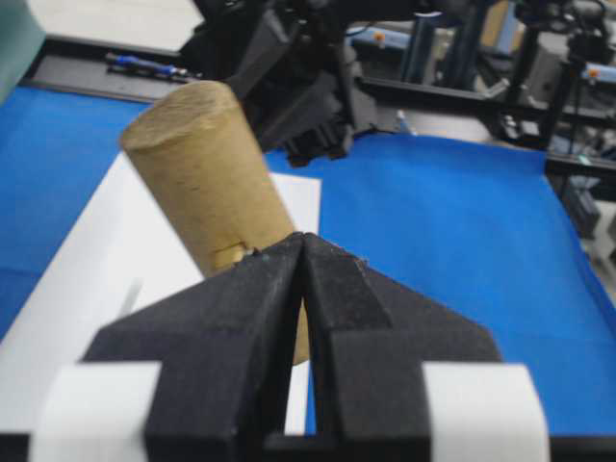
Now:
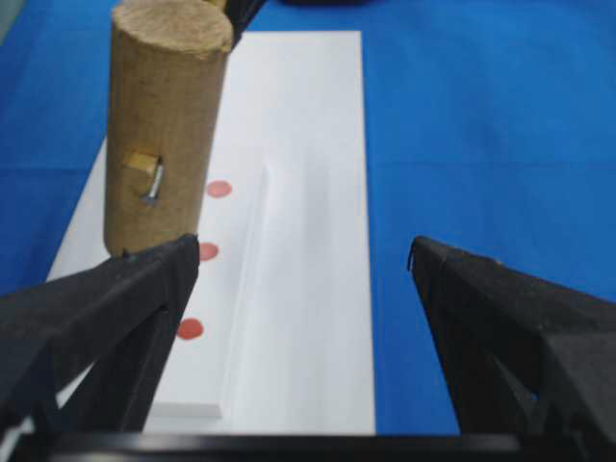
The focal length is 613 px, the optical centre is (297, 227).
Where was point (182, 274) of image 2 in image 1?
on the gripper
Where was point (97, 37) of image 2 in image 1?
[70, 145]
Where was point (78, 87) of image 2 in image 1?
[42, 190]
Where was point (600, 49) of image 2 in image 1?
[532, 228]
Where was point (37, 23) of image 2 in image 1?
[12, 123]
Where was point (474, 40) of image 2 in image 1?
[422, 204]
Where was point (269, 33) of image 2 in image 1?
hidden
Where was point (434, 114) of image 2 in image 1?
[381, 266]
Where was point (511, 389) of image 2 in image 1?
on the gripper
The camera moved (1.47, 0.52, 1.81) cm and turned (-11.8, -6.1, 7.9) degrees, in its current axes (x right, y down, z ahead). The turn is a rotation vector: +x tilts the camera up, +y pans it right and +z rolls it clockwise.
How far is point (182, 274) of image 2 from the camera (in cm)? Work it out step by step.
In image 1: it moves with the camera, so can't triangulate
Estimated depth ≈ 15.3 cm
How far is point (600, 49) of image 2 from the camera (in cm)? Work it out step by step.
In image 1: (532, 228)
Lens distortion: small
Without the rotation = (532, 228) rotated by (11.8, 6.1, -7.9) degrees = (607, 57)
Parallax in y = 57 - 49 = 8 px, too small to triangulate
Estimated depth ≈ 61.8 cm
